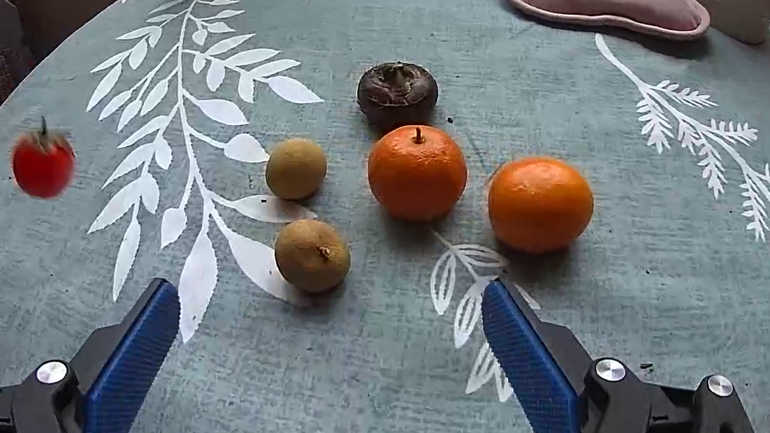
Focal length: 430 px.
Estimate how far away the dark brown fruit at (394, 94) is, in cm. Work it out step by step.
True size: about 4.0 cm
Opposite edges: (358, 102), (436, 86)
Size in pixels = sqrt((436 - 358)^2 + (102 - 86)^2) = 80 px
Depth = focal length * true size / size in pixels = 430 * 4.0 / 80 = 21.5 cm
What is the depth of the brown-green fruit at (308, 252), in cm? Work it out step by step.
True size: about 2.7 cm
Opposite edges: (290, 223), (331, 287)
Size in pixels = sqrt((331 - 290)^2 + (287 - 223)^2) = 76 px
Depth = focal length * true size / size in pixels = 430 * 2.7 / 76 = 15.3 cm
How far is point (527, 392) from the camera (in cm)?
8.0
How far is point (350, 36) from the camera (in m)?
0.278
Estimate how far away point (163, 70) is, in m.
0.296
